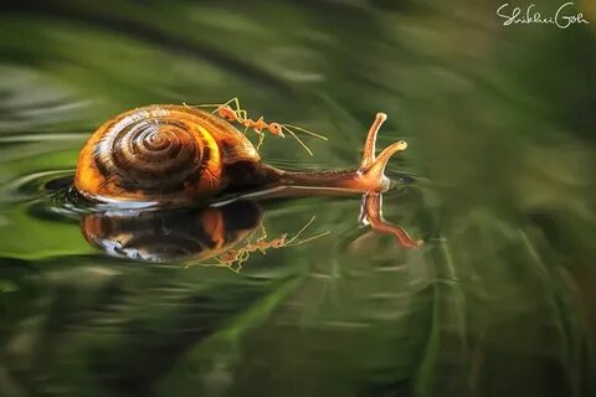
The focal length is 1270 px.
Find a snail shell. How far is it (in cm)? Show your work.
Position in the image: (162, 155)
Edge pixels: (77, 165), (253, 148)
Span in the image = sqrt((253 - 77)^2 + (165 - 148)^2) = 177 px
Actual span: about 1.4 cm
Depth = focal length * actual span / span in the image = 1270 * 1.4 / 177 = 10.0 cm
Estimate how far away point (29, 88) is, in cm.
10.9
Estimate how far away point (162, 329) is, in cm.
9.8
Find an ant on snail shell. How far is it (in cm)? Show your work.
Position in the image: (257, 123)
Edge pixels: (185, 104), (327, 139)
Span in the image = sqrt((327 - 185)^2 + (139 - 104)^2) = 146 px
Actual span: about 1.3 cm
Depth = focal length * actual span / span in the image = 1270 * 1.3 / 146 = 11.3 cm
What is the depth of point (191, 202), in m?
0.10
